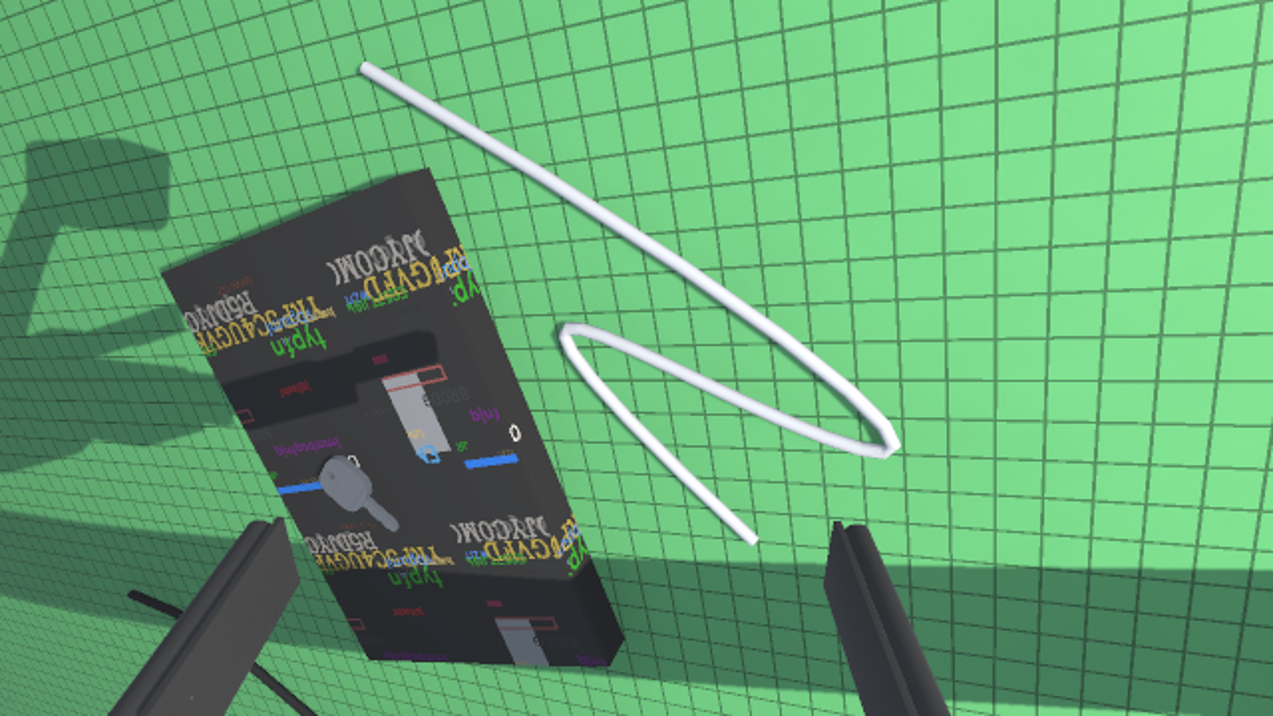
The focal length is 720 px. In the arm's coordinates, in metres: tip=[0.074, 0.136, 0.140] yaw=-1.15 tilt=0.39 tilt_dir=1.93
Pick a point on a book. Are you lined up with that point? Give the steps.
Book: at (418, 414)
Where the gripper would land: (781, 261)
Error right in the picture ≈ -0.138 m
Error up in the picture ≈ -0.078 m
Picture right, in the arm's axes = (cos(yaw), sin(yaw)) = (cos(-1.15), sin(-1.15)) = (0.408, -0.913)
Picture up, in the arm's axes = (-sin(yaw), cos(yaw)) = (0.913, 0.408)
Move = error right × picture right + error up × picture up = -0.138 × (0.408, -0.913) + (-0.078) × (0.913, 0.408) = (-0.128, 0.094) m
New position = tip + move = (0.074, 0.136) + (-0.128, 0.094) = (-0.054, 0.230) m
Distance to move = √((-0.128)² + 0.094²) = 0.159 m
Lined up (within 0.02 m)? 0.159 ≥ 0.02, so no
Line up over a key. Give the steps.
Key: at (353, 490)
Where the gripper would land: (781, 261)
Error right in the picture ≈ -0.178 m
Error up in the picture ≈ -0.124 m
Picture right, in the arm's axes = (cos(yaw), sin(yaw)) = (cos(-1.15), sin(-1.15)) = (0.408, -0.913)
Picture up, in the arm's axes = (-sin(yaw), cos(yaw)) = (0.913, 0.408)
Move = error right × picture right + error up × picture up = -0.178 × (0.408, -0.913) + (-0.124) × (0.913, 0.408) = (-0.186, 0.112) m
New position = tip + move = (0.074, 0.136) + (-0.186, 0.112) = (-0.112, 0.248) m
Distance to move = √((-0.186)² + 0.112²) = 0.217 m
Already lined up (within 0.02 m)? 0.217 ≥ 0.02, so no
